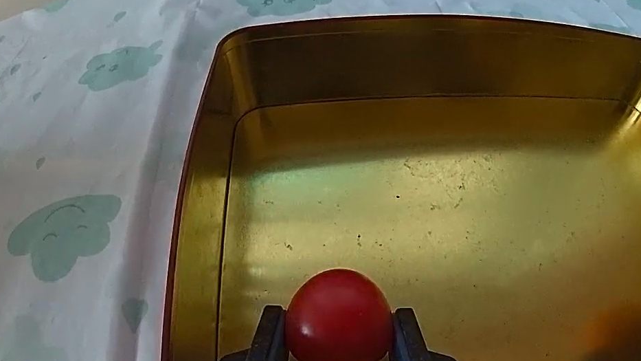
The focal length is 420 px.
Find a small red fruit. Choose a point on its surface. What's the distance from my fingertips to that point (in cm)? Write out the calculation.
Where the fingertips would meet: at (336, 318), depth ≈ 13.1 cm
Small red fruit: at (338, 318), depth ≈ 10.6 cm
Ahead = object depth - fingertip depth = 10.6 - 13.1 = -2.5 cm
Right of the fingertips ≈ 0.1 cm
Down from the fingertips ≈ -0.7 cm
Distance = √(ahead² + right² + down²) = √((-2.5)² + 0.1² + (-0.7)²) = 2.6 cm
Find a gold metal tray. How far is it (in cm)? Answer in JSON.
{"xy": [472, 67], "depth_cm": 19.2}
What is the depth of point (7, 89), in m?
0.241
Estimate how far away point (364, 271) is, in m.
0.157
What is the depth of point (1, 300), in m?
0.149
